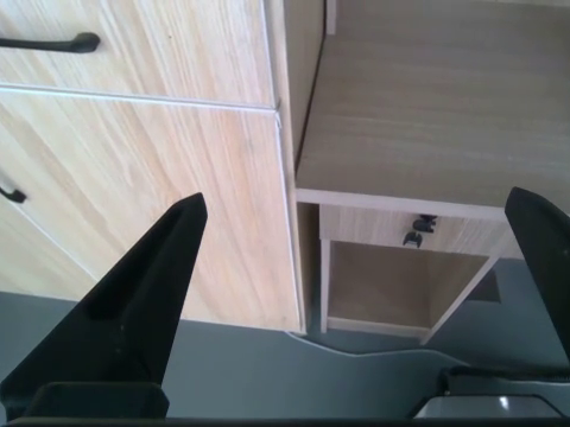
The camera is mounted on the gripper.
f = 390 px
Could you estimate how far the spot at (280, 397) is from the camera in metres? Just the number. 1.003
Along the viewing direction, how far away is the spot at (172, 55) in metres? Just the number. 0.363
Tell me the distance between the spot at (242, 405) and the spot at (280, 397). In metres, please. Just the number. 0.098
